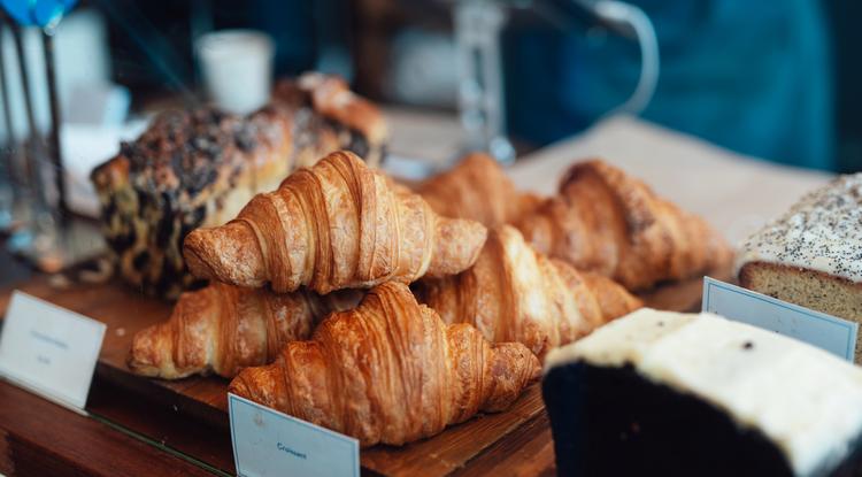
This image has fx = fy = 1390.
**Question:** Quick check: width of the white cup? (Unit: centimetres) Tell me briefly.
**Answer:** 8.5 cm wide.

**Question:** Determine whether the white cup or the dark crusted cake at x=220, y=170 is closer to the camera. Tell me briefly.
**Answer:** the dark crusted cake

**Question:** Could you tell me how long the croissant at x=391, y=371 is in the real world? (Unit: centimetres) Answer in a sentence.
**Answer:** It comes to about 15.9 cm.

